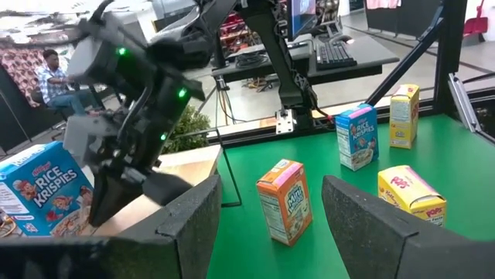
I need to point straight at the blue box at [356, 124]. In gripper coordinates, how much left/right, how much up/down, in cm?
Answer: You'd move 19.9 cm right and 8.0 cm down.
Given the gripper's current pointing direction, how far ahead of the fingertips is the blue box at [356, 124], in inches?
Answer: 14.9 in.
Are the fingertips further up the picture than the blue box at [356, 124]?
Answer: No.
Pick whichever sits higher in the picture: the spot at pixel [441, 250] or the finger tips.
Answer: In the picture, the finger tips appear higher than the spot at pixel [441, 250].
